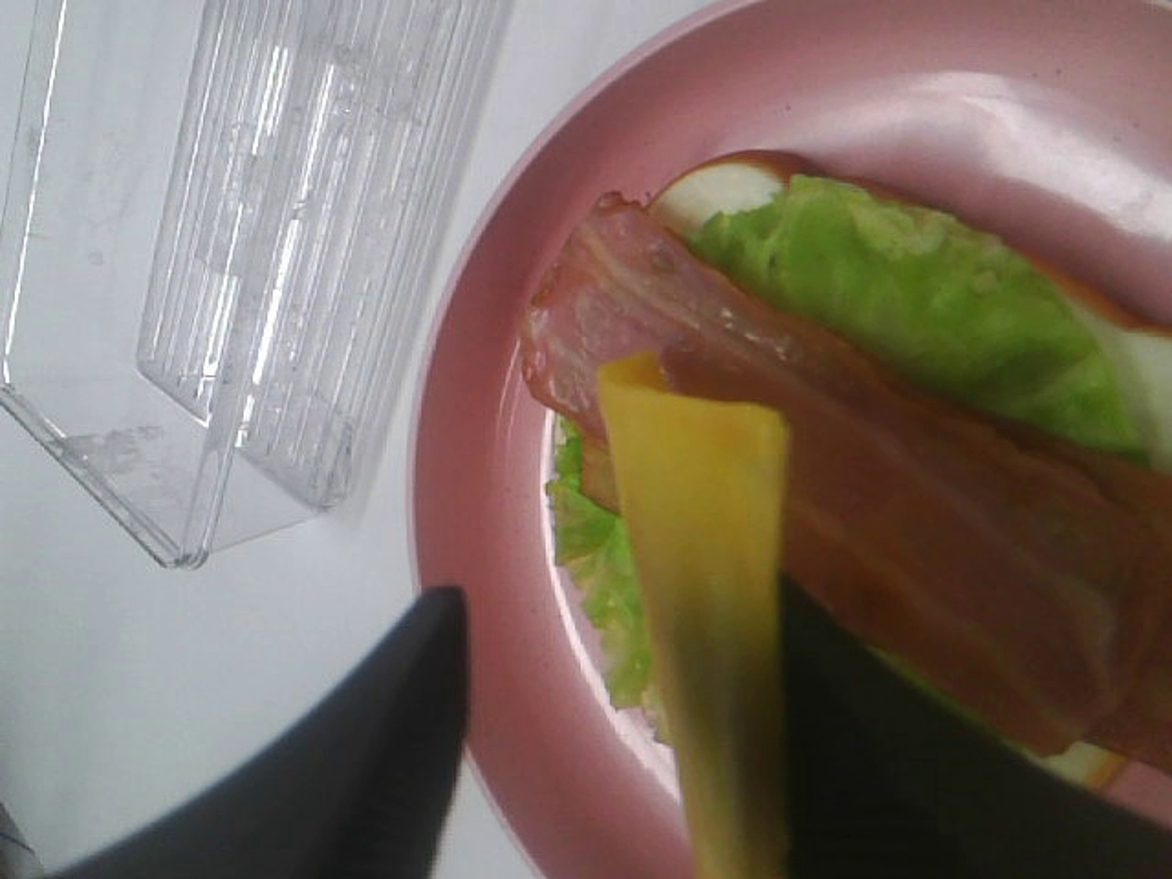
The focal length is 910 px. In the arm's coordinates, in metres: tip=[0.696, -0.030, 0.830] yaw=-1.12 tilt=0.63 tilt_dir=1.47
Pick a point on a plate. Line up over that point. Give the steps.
Plate: at (1008, 110)
Where the gripper would land: (806, 531)
Error right in the picture: about 0.039 m
Error up in the picture: about 0.082 m
Picture right, in the arm's axes = (cos(yaw), sin(yaw)) = (cos(-1.12), sin(-1.12)) = (0.436, -0.900)
Picture up, in the arm's axes = (-sin(yaw), cos(yaw)) = (0.900, 0.436)
Move = error right * picture right + error up * picture up = 0.039 * (0.436, -0.900) + 0.082 * (0.900, 0.436) = (0.091, 0.001) m
New position = tip + move = (0.696, -0.030) + (0.091, 0.001) = (0.787, -0.029) m
Length of the move = sqrt(0.091^2 + 0.001^2) = 0.091 m
Already lined up (within 0.02 m)? 0.091 >= 0.02, so no
